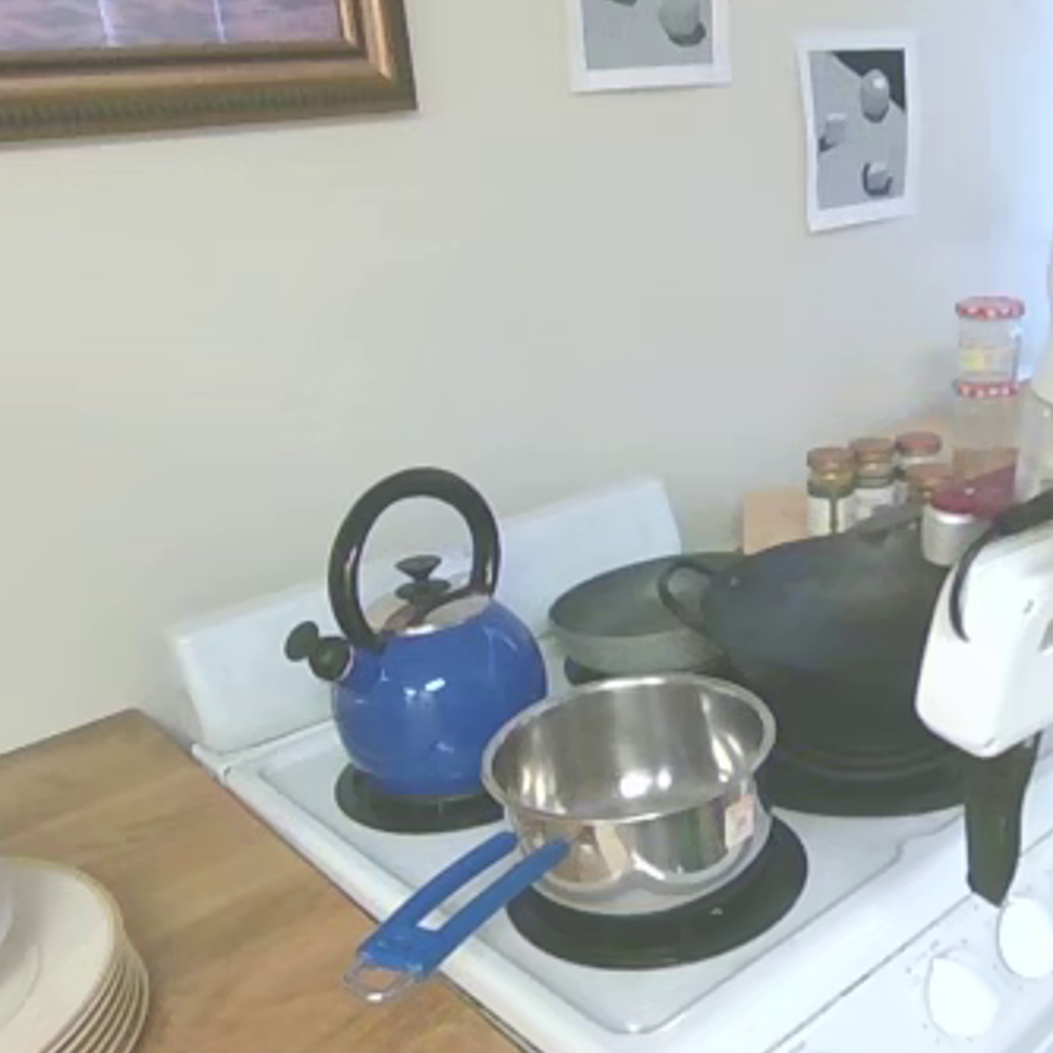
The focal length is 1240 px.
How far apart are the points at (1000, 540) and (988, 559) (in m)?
0.009
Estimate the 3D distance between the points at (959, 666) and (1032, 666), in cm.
3.0
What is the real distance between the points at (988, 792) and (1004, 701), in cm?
7.7
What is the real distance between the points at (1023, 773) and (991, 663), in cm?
8.1
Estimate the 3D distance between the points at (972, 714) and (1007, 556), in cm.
6.1
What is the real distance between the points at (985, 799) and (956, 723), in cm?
7.6
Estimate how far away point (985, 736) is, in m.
0.48
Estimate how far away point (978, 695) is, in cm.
46.7
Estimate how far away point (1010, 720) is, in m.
0.48
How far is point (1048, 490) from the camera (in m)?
0.49
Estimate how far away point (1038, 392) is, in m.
0.50
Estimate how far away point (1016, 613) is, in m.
0.46
